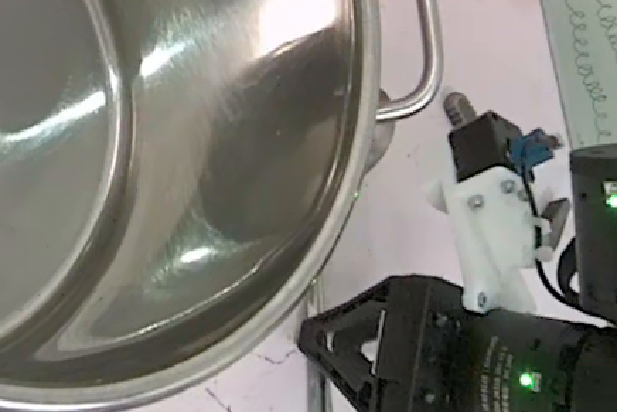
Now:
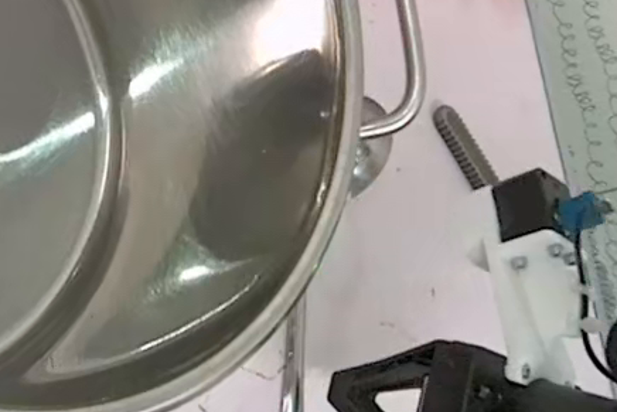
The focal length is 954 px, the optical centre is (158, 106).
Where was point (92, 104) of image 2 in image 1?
[103, 83]
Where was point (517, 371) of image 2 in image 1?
moved
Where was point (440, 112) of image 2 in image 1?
[451, 98]
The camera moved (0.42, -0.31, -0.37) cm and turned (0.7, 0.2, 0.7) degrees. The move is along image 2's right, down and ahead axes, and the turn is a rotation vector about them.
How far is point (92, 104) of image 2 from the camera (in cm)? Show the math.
Same point in image 1: (103, 83)
Lens distortion: small
Corrected for the turn = (103, 83) rotated by (-0.7, -0.2, -0.7) degrees = (99, 95)
Parallax in y = 95 − 104 = -9 px, too small to triangulate
Depth by eye ≈ 48.1 cm
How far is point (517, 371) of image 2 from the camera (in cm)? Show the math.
Same point in image 1: it moved, so can't triangulate
Depth by eye ≈ 42.5 cm
